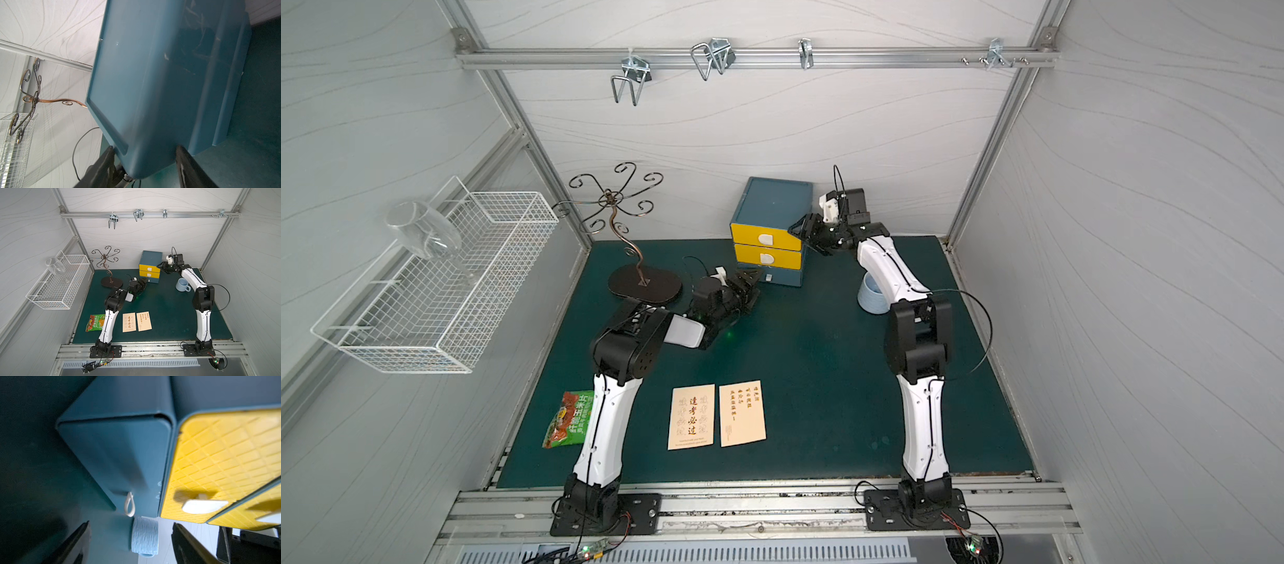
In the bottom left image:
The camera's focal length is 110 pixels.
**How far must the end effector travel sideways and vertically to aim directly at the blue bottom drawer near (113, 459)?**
1.4 cm left, 5.9 cm up.

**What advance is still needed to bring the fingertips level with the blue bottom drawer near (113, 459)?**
Around 1.1 cm.

